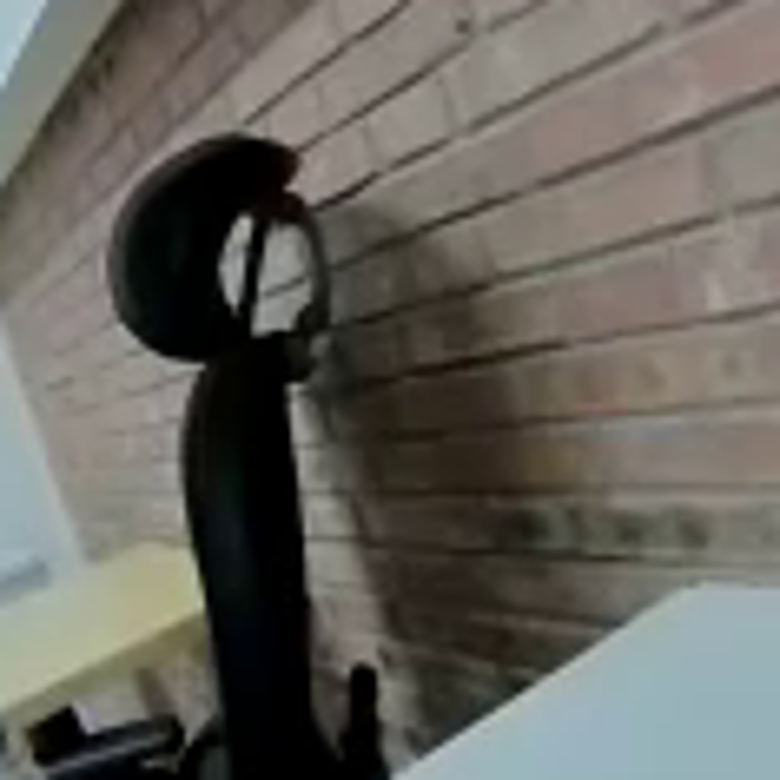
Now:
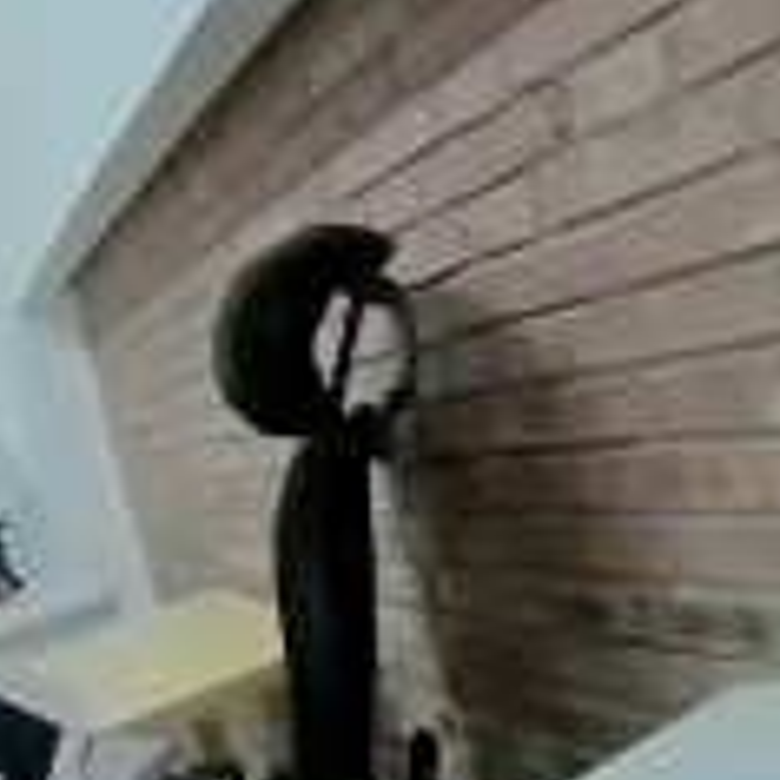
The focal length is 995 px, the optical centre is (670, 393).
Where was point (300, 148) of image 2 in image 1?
[197, 72]
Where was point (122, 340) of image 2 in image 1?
[31, 296]
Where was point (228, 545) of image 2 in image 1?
[151, 496]
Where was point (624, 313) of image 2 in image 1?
[541, 211]
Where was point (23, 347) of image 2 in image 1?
out of view
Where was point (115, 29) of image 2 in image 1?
out of view
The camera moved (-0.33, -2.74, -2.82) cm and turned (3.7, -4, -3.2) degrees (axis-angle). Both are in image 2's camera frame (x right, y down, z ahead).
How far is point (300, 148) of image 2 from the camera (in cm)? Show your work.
In image 1: (197, 72)
Lens distortion: too large to triangulate
Depth by eye ≈ 107.3 cm
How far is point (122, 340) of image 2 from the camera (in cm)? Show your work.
In image 1: (31, 296)
Lens distortion: too large to triangulate
Depth by eye ≈ 181.9 cm
